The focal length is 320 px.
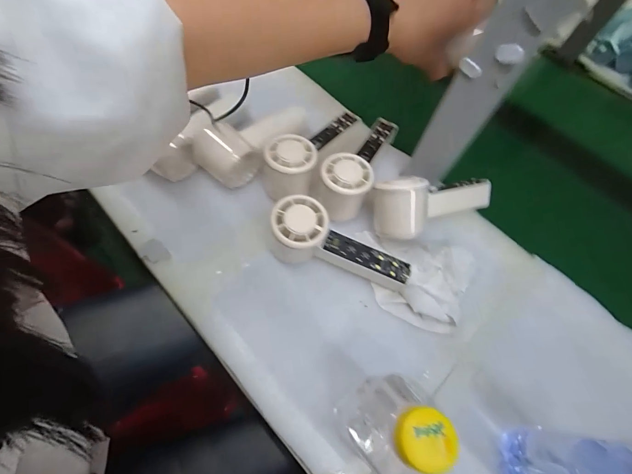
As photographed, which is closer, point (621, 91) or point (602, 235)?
point (602, 235)

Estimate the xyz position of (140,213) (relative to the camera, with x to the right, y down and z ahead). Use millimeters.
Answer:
(-196, -27, 353)

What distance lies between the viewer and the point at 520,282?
1.133 ft

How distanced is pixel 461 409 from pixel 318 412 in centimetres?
13.5

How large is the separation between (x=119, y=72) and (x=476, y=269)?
1.170ft

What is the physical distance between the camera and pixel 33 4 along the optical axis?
148mm

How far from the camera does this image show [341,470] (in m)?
0.267

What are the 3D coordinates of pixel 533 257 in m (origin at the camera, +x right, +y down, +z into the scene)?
(0.256, 0.025, 0.373)

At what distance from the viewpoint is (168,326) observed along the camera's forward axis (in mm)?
399

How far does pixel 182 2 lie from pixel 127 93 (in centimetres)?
8.7

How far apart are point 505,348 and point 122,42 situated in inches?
15.70

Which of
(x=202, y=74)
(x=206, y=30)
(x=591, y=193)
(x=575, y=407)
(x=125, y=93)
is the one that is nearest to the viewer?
(x=125, y=93)

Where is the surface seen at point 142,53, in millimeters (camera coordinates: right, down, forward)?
(-96, -102, 175)

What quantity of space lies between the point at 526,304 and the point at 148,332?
1.438 feet

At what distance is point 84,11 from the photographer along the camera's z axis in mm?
158

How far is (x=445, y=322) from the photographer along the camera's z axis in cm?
32.6

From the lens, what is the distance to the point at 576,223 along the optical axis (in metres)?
0.491

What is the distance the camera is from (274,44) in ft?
0.843

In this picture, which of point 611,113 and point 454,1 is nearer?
point 454,1

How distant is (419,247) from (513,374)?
15.3cm

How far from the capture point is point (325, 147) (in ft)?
1.215

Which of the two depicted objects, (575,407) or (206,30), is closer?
(206,30)

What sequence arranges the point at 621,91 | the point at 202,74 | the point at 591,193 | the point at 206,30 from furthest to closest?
the point at 621,91 > the point at 591,193 > the point at 202,74 > the point at 206,30
